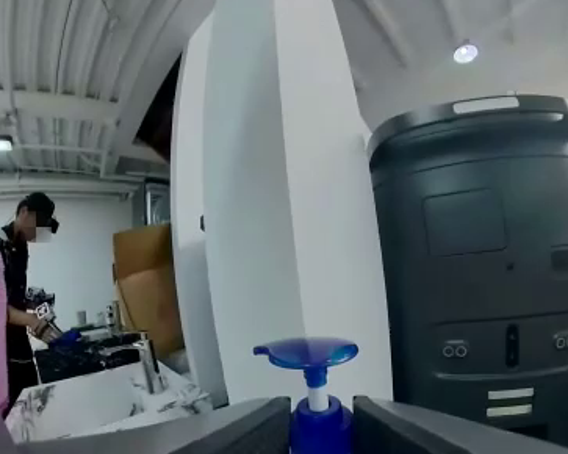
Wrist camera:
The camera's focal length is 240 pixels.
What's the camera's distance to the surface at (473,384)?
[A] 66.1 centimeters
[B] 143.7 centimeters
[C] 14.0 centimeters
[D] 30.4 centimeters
D
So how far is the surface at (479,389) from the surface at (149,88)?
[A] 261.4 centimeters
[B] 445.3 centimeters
A
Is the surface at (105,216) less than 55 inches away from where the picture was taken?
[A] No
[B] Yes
A
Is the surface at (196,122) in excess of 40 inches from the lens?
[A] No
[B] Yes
B
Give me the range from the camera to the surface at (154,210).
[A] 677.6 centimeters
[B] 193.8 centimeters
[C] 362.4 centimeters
B
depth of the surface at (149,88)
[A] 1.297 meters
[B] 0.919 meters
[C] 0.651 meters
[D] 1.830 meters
D
